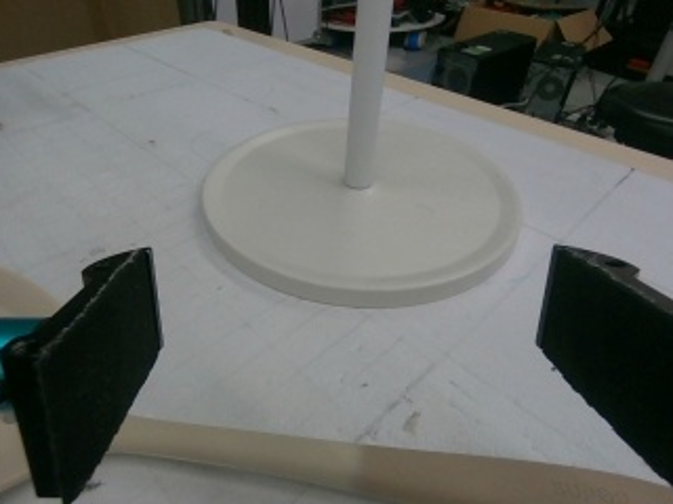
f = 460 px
Query: Say how far point (x=333, y=309) is from the handle seen at (x=360, y=463). Reply in plain English.
Result: Roughly 0.086m.
Query: Which of point (x=621, y=225) or the handle seen at (x=360, y=463) is the shorter distance from the camera? Reply in plain English.
Result: I'd say the handle seen at (x=360, y=463).
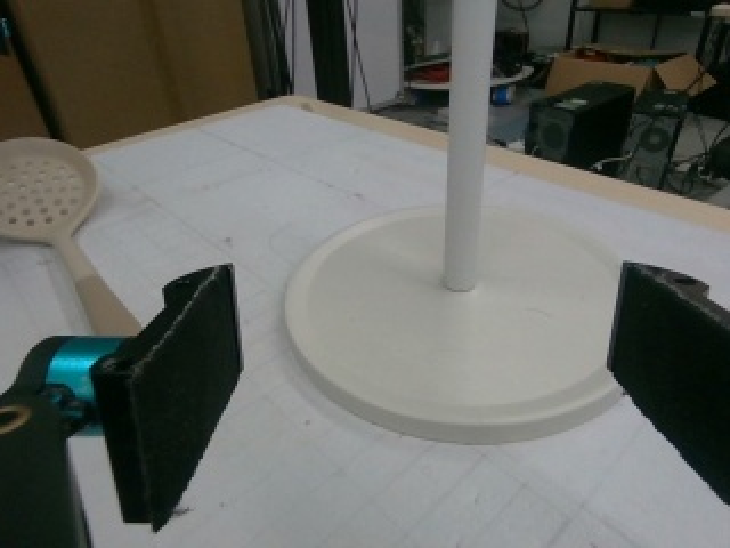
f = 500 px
Query: Say how far the white hanging stand seen at (x=461, y=332) is from the spoon seen at (x=28, y=190). Reply in plain English.
Result: Roughly 0.386m.
Query: Which of the white hanging stand seen at (x=461, y=332) or the spoon seen at (x=28, y=190) is the shorter distance from the camera? Reply in plain English.
Result: I'd say the white hanging stand.
